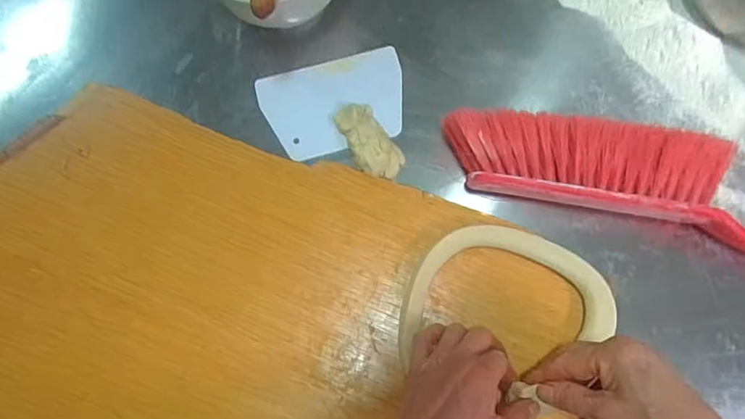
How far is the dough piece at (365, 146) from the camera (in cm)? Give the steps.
Endpoints: (342, 105), (395, 178)
Actual size ≈ 8.8 cm
Size in the image = sqrt((395 - 342)^2 + (178 - 105)^2) = 90 px
Focal length ≈ 460 px
Distance from the camera = focal length * actual size / size in the image = 460 * 8.8 / 90 = 45.0 cm
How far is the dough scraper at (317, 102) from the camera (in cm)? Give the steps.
Endpoints: (258, 108), (402, 70)
Actual size ≈ 15.3 cm
Size in the image = sqrt((402 - 258)^2 + (108 - 70)^2) = 149 px
Distance from the camera = focal length * actual size / size in the image = 460 * 15.3 / 149 = 47.2 cm
